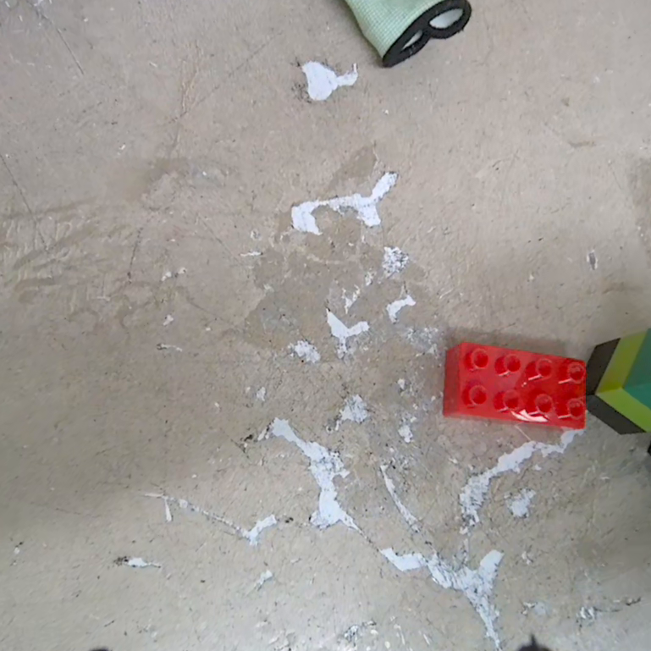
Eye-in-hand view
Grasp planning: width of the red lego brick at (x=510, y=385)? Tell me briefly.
Close to 1.2 in.
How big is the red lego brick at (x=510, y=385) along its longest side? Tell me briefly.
2.7 in or so.
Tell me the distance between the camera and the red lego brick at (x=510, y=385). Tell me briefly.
Around 10.5 in.
